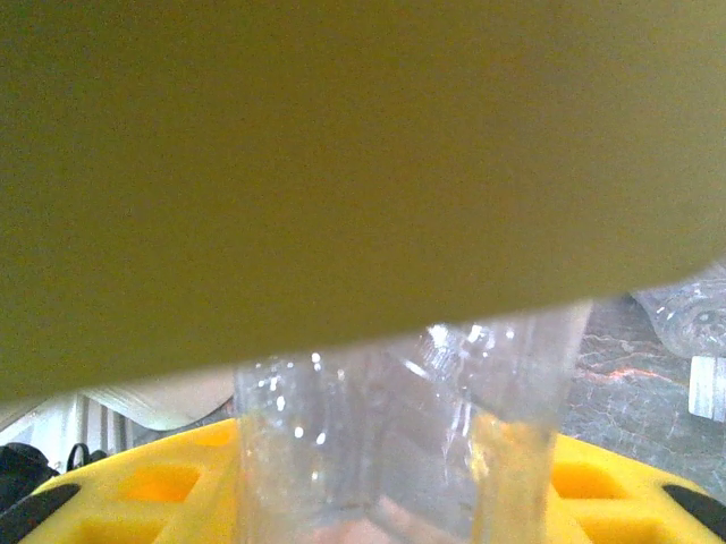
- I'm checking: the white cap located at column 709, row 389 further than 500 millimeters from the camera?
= No
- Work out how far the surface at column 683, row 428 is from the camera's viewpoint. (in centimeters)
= 30.6
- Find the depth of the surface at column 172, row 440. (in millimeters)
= 77
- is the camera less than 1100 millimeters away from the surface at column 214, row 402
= Yes
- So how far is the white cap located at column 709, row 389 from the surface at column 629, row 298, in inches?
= 4.9
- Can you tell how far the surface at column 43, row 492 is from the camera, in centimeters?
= 6.1
